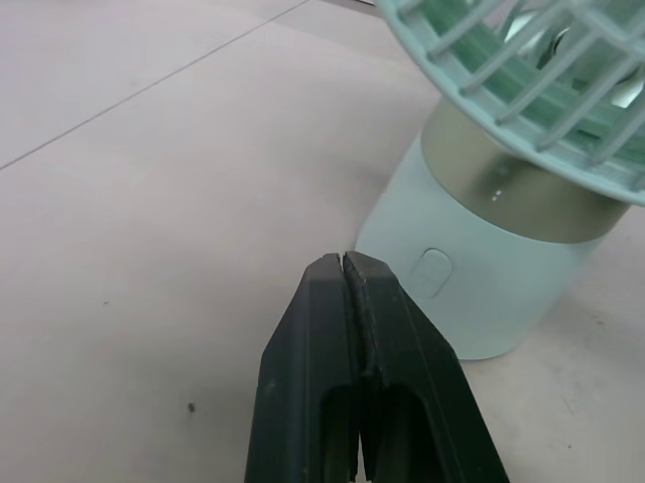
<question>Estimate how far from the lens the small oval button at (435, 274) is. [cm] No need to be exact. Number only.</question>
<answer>13</answer>
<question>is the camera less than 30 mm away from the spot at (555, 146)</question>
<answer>no</answer>
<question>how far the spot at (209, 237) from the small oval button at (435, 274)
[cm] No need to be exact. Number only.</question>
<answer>9</answer>
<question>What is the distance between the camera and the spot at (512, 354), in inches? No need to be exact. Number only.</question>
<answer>6</answer>
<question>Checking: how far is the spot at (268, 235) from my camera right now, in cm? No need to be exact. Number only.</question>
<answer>17</answer>
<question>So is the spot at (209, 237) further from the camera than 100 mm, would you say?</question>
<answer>yes</answer>
